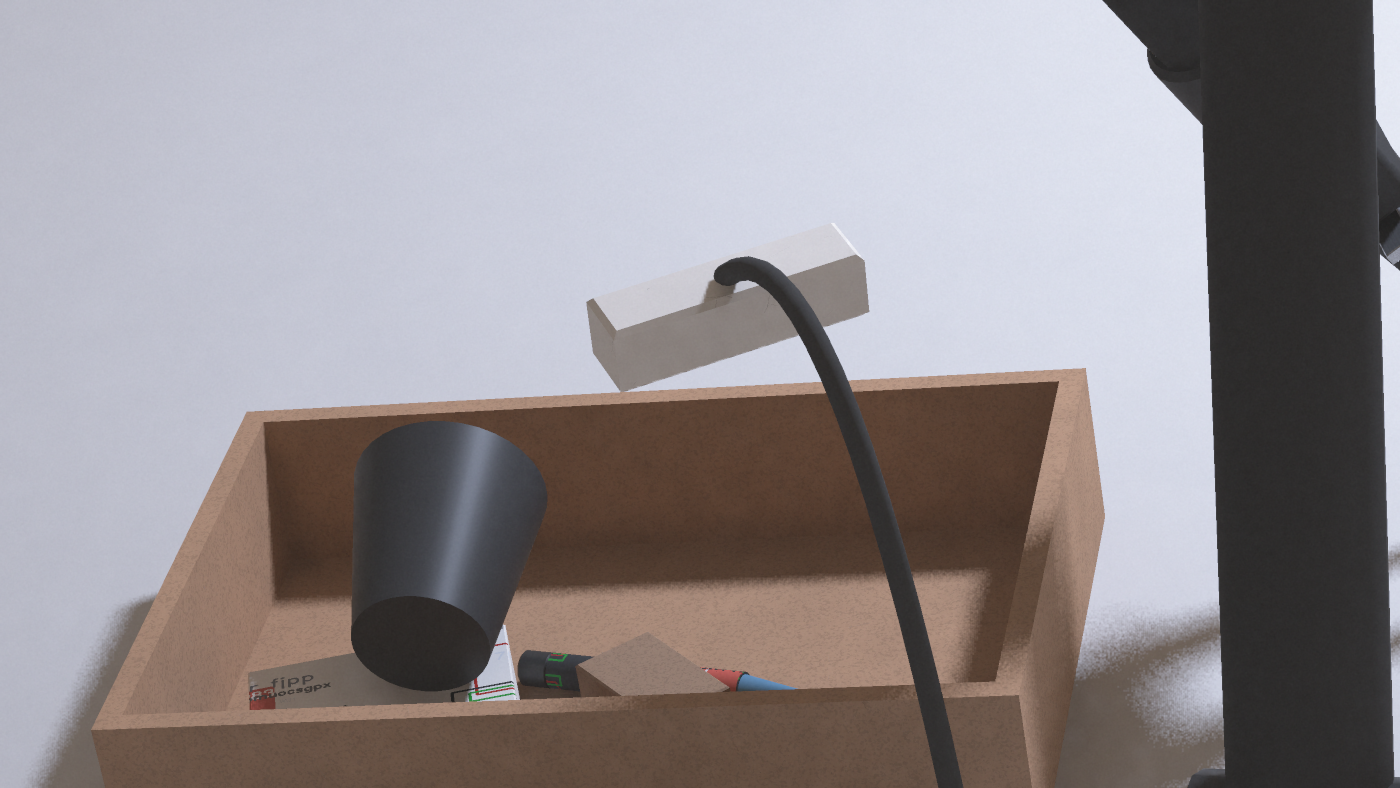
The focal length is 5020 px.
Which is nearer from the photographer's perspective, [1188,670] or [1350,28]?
[1350,28]

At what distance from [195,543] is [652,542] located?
213 millimetres

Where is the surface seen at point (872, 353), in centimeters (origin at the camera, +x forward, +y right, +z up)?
(237.4, 8.2, 1.9)

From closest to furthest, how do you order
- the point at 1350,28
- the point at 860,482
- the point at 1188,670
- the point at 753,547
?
the point at 860,482, the point at 1350,28, the point at 1188,670, the point at 753,547

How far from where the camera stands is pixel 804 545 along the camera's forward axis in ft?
7.285

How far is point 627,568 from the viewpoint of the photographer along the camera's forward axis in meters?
2.226

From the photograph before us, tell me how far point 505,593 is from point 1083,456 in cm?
26.2

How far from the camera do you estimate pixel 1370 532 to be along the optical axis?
5.665 ft

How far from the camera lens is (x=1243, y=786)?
5.745ft

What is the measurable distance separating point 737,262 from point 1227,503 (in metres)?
0.212

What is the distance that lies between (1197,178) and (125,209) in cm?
57.0

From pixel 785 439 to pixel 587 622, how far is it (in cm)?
11.8

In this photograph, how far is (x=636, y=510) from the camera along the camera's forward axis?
7.334 feet

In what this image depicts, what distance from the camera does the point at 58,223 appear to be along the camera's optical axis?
2.637m

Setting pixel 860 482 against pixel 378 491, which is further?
pixel 378 491

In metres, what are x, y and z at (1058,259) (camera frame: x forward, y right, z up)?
(2.429, 0.173, 0.065)

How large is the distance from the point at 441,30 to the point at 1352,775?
115.4cm

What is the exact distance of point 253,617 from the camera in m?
2.217

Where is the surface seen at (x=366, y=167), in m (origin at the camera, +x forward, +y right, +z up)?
(2.640, -0.175, 0.119)

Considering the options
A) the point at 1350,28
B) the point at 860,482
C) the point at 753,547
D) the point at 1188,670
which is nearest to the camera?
the point at 860,482

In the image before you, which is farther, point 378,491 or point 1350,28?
point 378,491

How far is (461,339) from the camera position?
8.041 feet

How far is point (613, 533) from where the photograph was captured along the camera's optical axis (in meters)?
2.243
